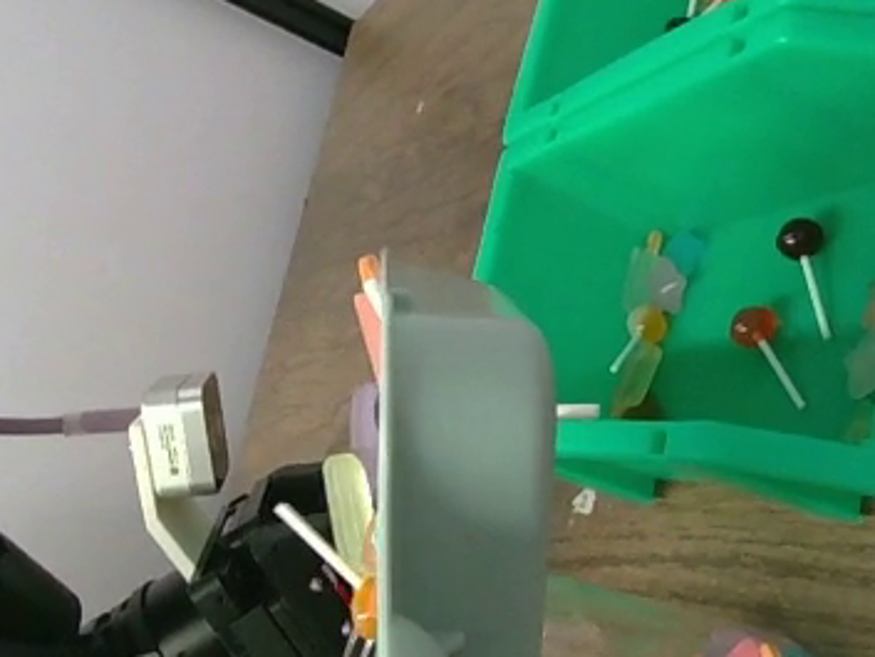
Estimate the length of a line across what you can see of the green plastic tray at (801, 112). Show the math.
True span ≈ 12.4 cm
Edge pixels: (730, 480), (790, 8)
Span in the image = √((790 - 730)² + (480 - 8)²) = 476 px
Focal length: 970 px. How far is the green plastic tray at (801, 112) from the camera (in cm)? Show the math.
Depth = focal length · true span / span in the image = 970 · 12.4 / 476 = 25.3 cm
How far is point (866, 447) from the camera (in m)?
0.227
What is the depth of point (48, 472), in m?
0.820
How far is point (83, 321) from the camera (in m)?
0.841
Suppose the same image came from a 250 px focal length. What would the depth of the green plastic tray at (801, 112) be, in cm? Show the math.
Depth = focal length · true span / span in the image = 250 · 12.4 / 476 = 6.5 cm
